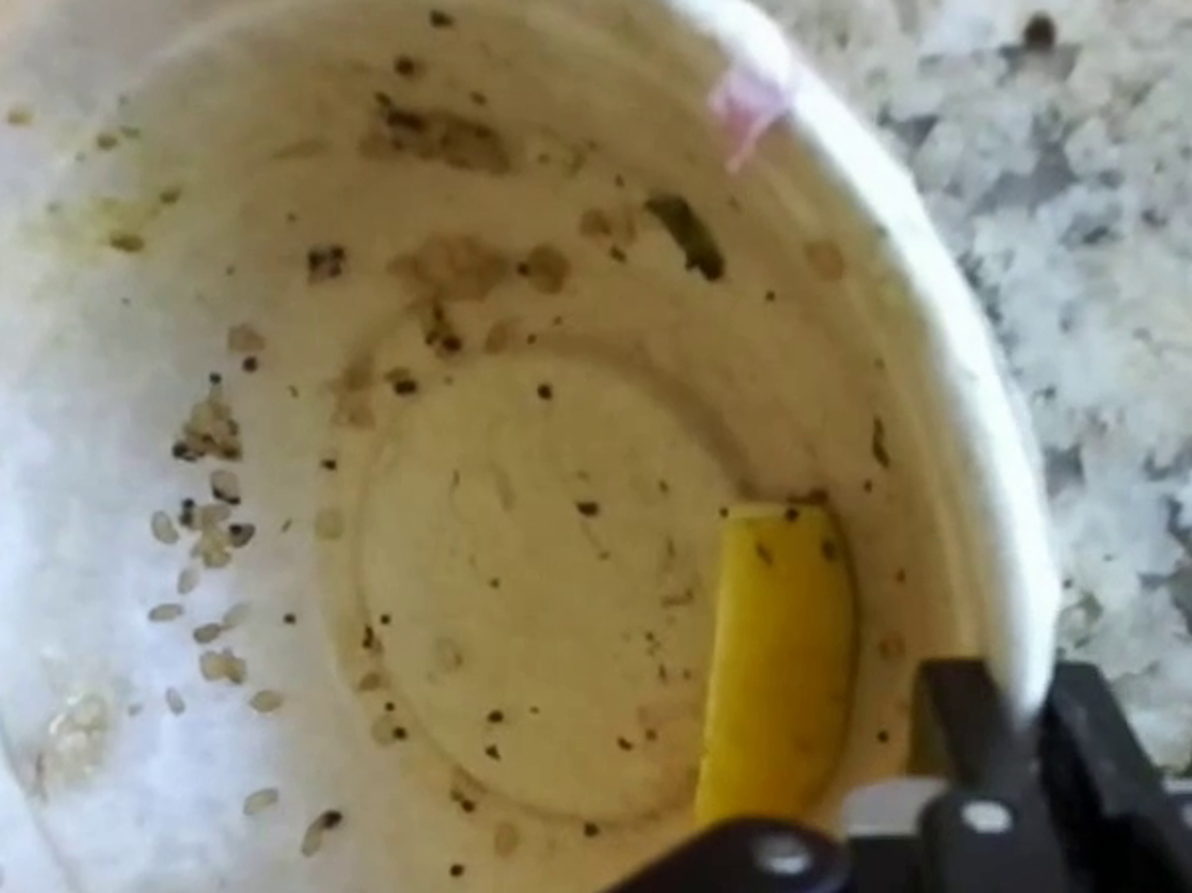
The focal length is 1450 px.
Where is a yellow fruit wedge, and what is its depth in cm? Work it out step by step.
Position in the image: (779, 666)
Edges: (712, 659), (857, 673)
Apparent span = √((857 - 712)² + (673 - 659)²) = 146 px
Real span ≈ 2.1 cm
Depth = focal length × real span / apparent span = 1450 × 2.1 / 146 = 20.9 cm
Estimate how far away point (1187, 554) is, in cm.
21.9
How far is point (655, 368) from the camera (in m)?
0.22
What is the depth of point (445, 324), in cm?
23.0
